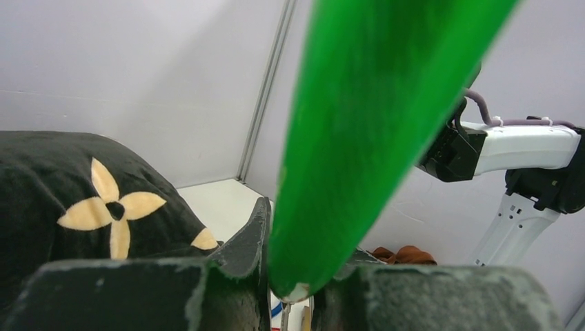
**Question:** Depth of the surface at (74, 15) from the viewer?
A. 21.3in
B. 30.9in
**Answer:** A

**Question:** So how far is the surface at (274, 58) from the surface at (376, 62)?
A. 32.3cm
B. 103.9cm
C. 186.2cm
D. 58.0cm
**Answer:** B

